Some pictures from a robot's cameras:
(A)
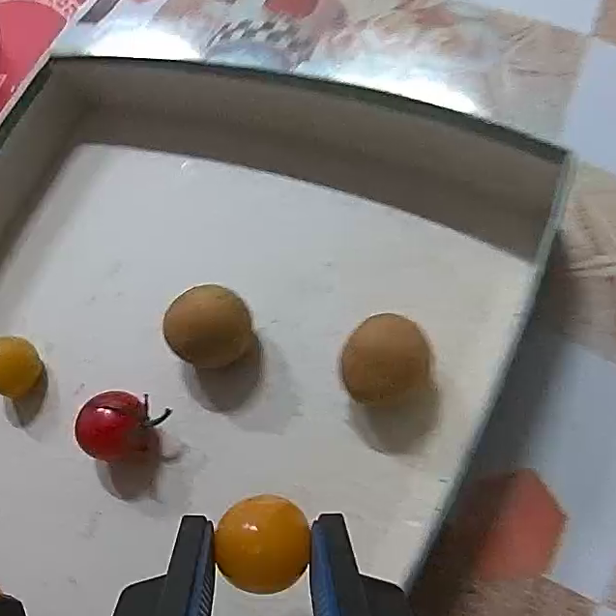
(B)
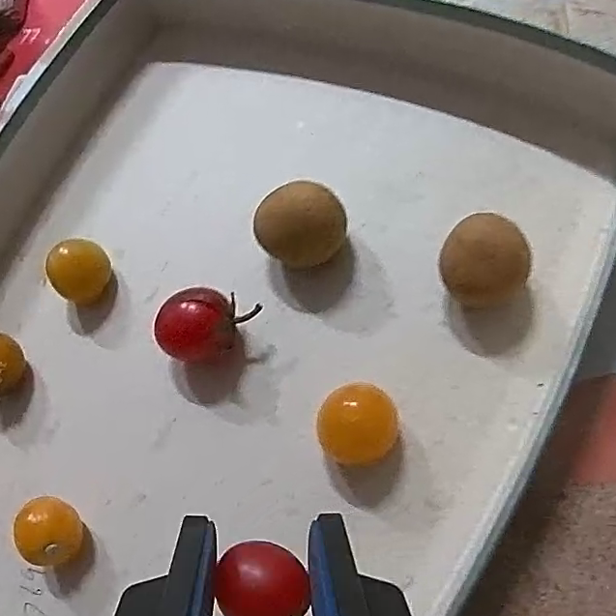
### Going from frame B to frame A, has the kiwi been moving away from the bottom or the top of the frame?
the top

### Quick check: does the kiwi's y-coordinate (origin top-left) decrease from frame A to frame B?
yes

